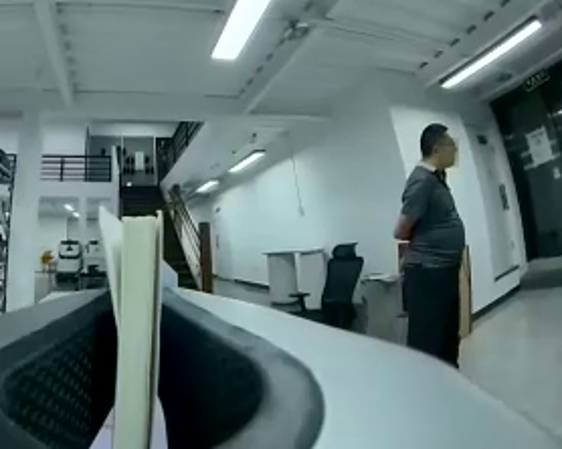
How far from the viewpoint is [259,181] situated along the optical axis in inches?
212.39

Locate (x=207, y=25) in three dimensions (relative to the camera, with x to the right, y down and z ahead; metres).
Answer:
(-0.479, -1.565, 2.068)

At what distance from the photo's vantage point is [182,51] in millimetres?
2340

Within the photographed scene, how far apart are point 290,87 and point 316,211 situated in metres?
1.665

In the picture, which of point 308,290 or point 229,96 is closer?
point 229,96

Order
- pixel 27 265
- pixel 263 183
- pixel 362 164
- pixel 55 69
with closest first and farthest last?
pixel 55 69, pixel 27 265, pixel 362 164, pixel 263 183

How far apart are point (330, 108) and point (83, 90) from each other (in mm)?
3057

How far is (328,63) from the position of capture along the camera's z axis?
307.9 cm

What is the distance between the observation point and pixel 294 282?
4532 mm

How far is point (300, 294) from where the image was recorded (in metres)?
3.467

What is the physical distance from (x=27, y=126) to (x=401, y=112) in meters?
4.051

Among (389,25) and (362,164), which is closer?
(389,25)

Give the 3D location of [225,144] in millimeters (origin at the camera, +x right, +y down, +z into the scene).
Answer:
(-829, -1243, 4750)

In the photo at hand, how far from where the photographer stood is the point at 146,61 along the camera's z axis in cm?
233.7

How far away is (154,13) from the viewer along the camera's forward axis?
1.763 m

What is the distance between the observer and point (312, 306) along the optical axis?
408.4 cm

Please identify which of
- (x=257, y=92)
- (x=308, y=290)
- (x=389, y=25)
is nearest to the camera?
(x=389, y=25)

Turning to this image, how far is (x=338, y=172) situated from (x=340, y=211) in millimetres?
461

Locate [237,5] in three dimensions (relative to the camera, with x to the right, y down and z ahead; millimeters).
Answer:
(-150, -1202, 1446)

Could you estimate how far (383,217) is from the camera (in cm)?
351.0

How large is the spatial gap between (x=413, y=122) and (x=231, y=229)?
3938 millimetres

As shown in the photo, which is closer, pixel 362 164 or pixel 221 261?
pixel 362 164

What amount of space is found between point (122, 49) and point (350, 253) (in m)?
2.942
